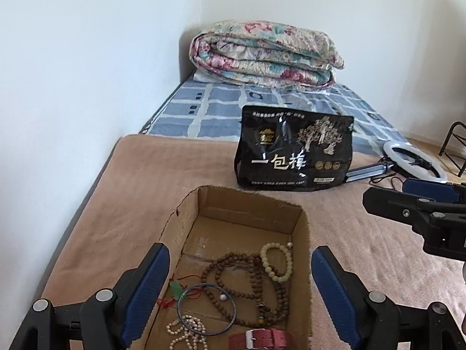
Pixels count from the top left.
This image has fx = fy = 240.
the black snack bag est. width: 15.4 centimetres
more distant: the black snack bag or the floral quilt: the floral quilt
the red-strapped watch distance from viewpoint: 18.4 centimetres
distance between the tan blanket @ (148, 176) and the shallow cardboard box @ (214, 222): 17.8 centimetres
